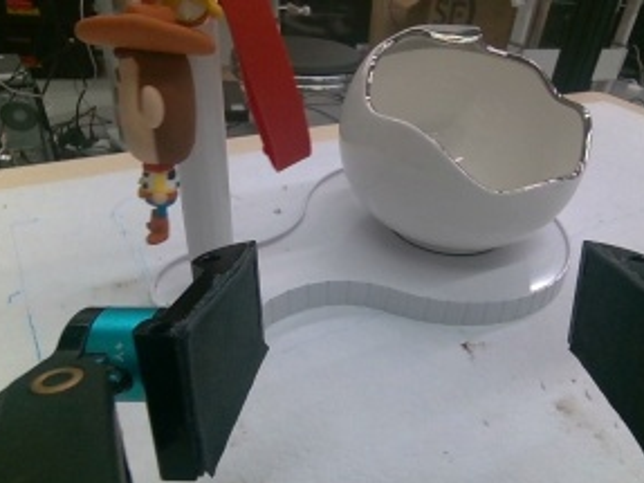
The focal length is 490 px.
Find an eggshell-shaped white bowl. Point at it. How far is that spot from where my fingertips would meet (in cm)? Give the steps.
Where the fingertips would meet: pixel (416, 301), depth ≈ 11.4 cm
Eggshell-shaped white bowl: pixel (465, 138), depth ≈ 32.8 cm
Ahead = object depth − fingertip depth = 32.8 − 11.4 = 21.4 cm
Right of the fingertips ≈ 5.1 cm
Down from the fingertips ≈ -9.6 cm
Total distance = √(ahead² + right² + down²) = √(21.4² + 5.1² + (-9.6)²) = 24.0 cm
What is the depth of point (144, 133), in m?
0.158
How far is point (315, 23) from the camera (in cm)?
258.8
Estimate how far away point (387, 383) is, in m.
0.215
